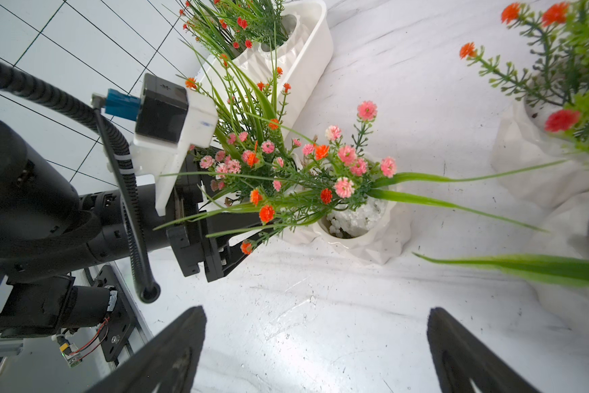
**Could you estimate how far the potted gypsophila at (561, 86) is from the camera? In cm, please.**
13.6cm

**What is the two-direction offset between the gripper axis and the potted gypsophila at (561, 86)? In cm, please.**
right 14.8cm, up 7.9cm

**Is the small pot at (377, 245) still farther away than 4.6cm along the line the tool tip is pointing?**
yes

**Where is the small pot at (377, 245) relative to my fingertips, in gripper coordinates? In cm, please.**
right 5.0cm, down 3.5cm, forward 8.7cm

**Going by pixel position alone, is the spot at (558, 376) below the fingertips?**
yes

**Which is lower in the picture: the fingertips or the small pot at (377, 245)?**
the fingertips

